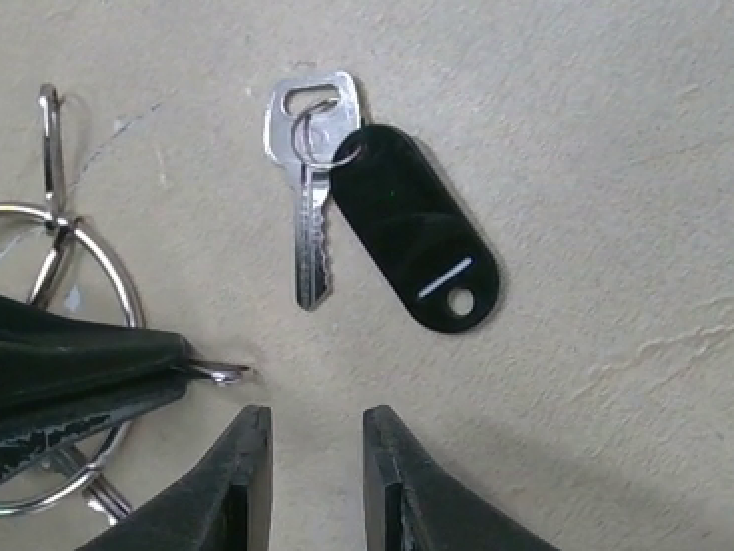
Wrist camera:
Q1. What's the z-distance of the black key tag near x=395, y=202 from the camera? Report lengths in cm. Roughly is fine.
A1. roughly 17 cm

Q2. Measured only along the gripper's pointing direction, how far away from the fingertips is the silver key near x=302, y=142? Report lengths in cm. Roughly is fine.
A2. roughly 7 cm

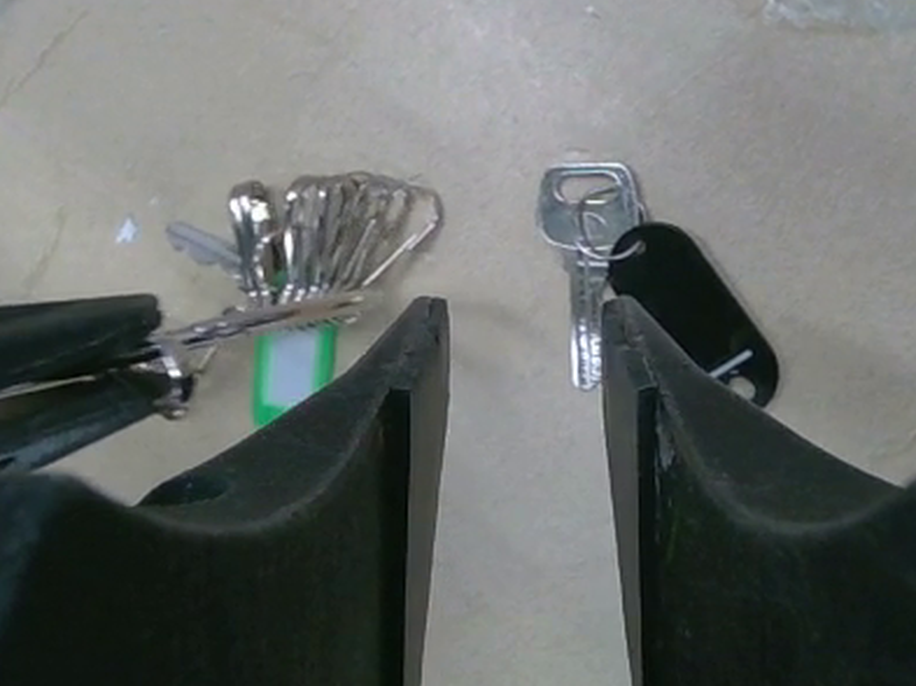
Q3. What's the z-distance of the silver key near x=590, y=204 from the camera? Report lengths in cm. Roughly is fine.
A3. roughly 21 cm

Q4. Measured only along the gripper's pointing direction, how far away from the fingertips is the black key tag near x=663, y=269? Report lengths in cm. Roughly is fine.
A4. roughly 4 cm

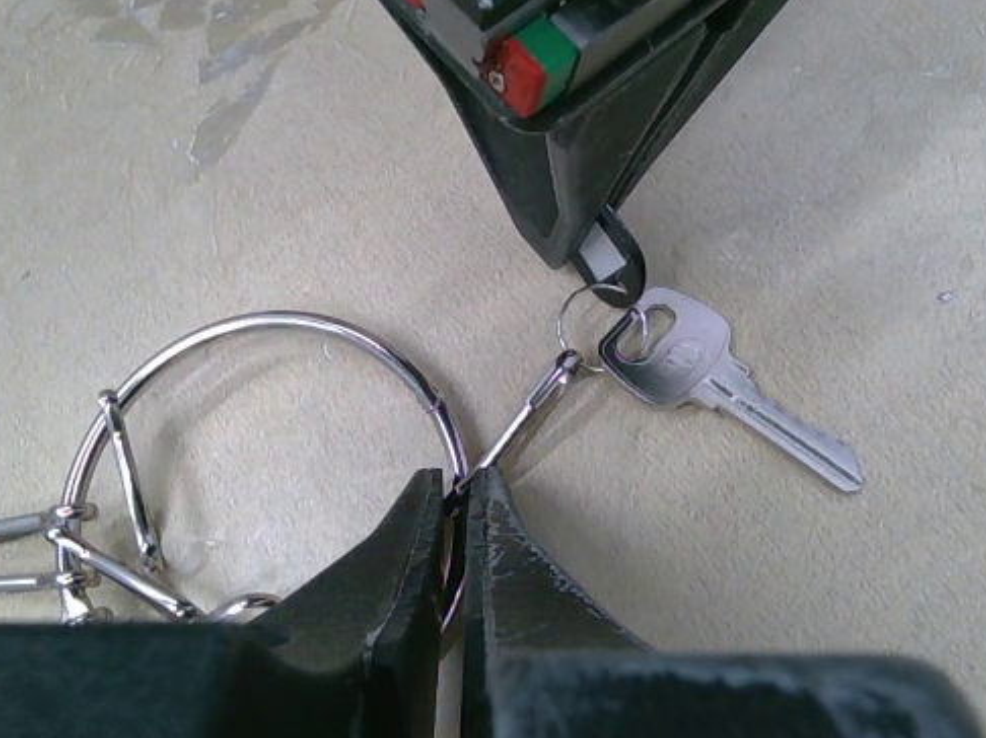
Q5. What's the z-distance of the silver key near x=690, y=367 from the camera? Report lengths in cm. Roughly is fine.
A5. roughly 15 cm

